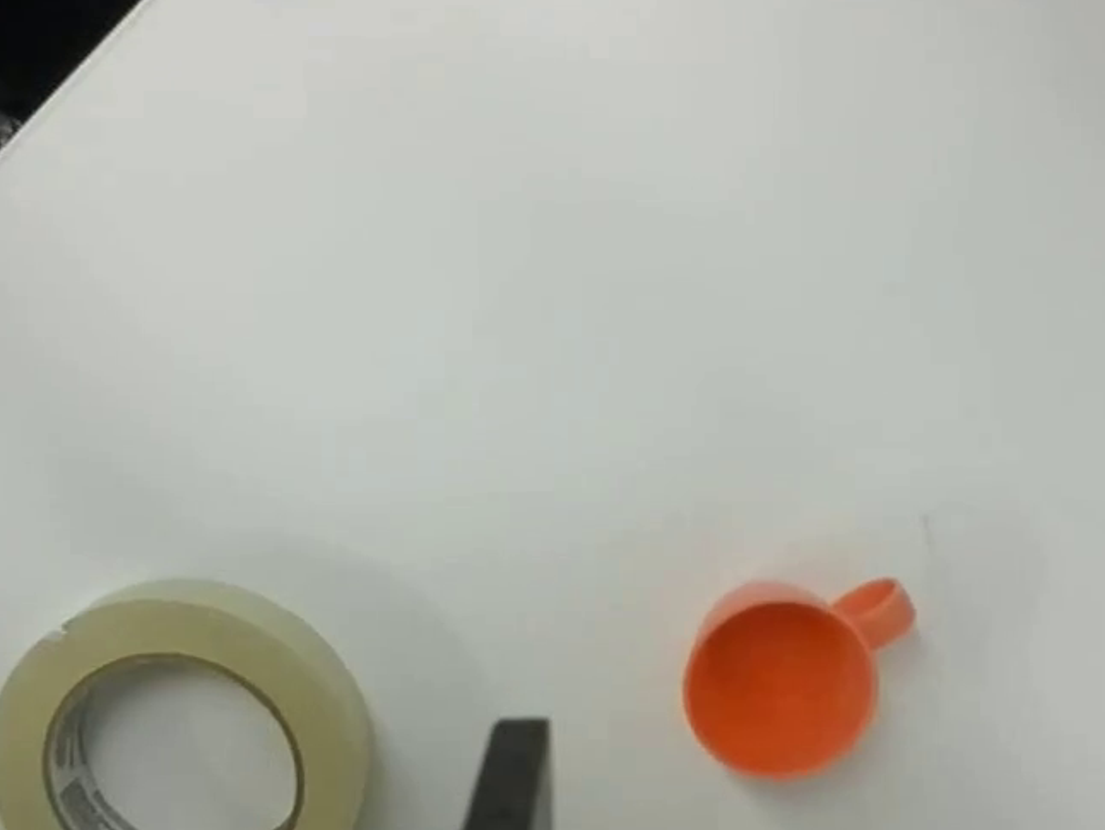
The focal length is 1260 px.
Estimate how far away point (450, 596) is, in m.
0.41
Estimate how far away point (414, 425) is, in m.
0.40
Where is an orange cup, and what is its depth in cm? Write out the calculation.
Pixel: (780, 688)
Edges: (683, 682), (874, 677)
Size in pixels = √((874 − 683)² + (682 − 677)²) = 191 px
True size ≈ 6.1 cm
Distance = focal length × true size ÷ size in pixels = 1260 × 6.1 ÷ 191 = 40.2 cm
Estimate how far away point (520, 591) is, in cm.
41.4
